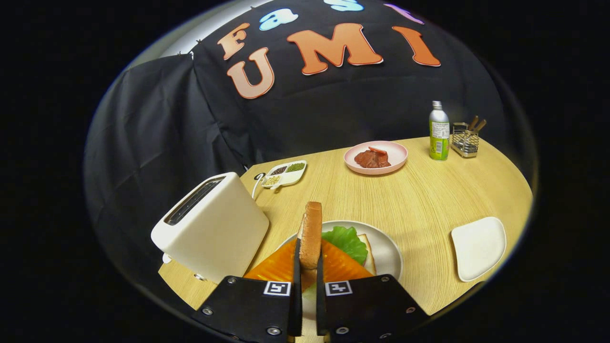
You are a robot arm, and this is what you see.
Input: What distance is the surface at column 271, row 217 from the camera at in inches? Reply in plain English.
Output: It's about 14.6 inches away.
Input: How far is the surface at column 306, row 117 from the surface at column 248, row 284 in inches? Reply in plain English.
Output: About 31.0 inches.
Input: Determine the distance from the surface at column 436, row 200 to the surface at column 266, row 160. Measure in inches. Reply in plain English.
Output: Looks like 38.0 inches.
Input: I need to know if the surface at column 248, row 284 is closer than 1 inch to the camera.
Output: no
